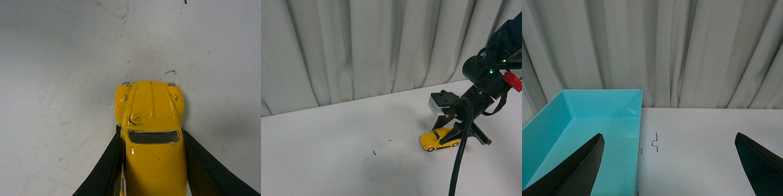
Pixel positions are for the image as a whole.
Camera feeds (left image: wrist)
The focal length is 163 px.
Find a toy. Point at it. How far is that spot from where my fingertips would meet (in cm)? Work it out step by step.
Where the fingertips would meet: pixel (143, 136), depth ~ 10.0 cm
Toy: pixel (151, 135), depth ~ 8.8 cm
Ahead = object depth - fingertip depth = 8.8 - 10.0 = -1.2 cm
Right of the fingertips ~ 0.4 cm
Down from the fingertips ~ -0.4 cm
Distance = sqrt(ahead**2 + right**2 + down**2) = sqrt((-1.2)**2 + 0.4**2 + (-0.4)**2) = 1.3 cm
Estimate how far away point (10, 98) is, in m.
0.113
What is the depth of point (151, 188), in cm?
7.8
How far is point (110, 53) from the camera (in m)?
0.123
